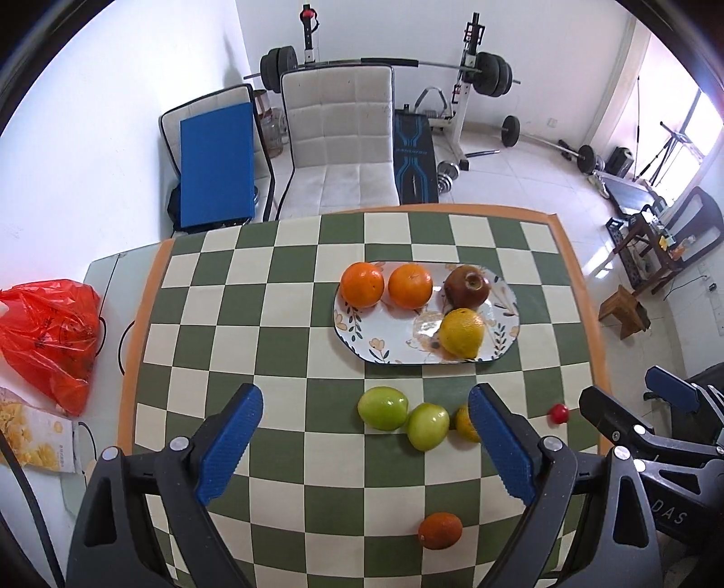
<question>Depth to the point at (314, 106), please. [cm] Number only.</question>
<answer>81.5</answer>
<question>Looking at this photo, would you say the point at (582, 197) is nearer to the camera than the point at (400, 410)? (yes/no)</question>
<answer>no</answer>
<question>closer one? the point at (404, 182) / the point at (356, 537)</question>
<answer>point at (356, 537)</answer>
